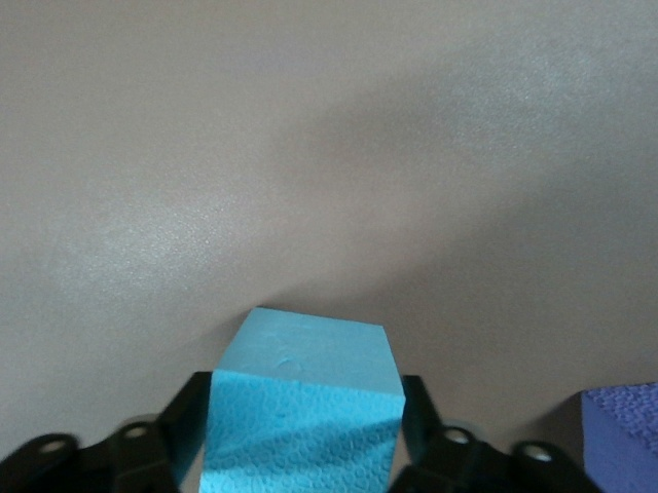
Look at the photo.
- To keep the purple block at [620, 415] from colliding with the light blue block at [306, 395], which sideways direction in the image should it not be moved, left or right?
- left
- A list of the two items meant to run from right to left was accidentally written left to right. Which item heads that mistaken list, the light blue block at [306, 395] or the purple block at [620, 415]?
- the light blue block
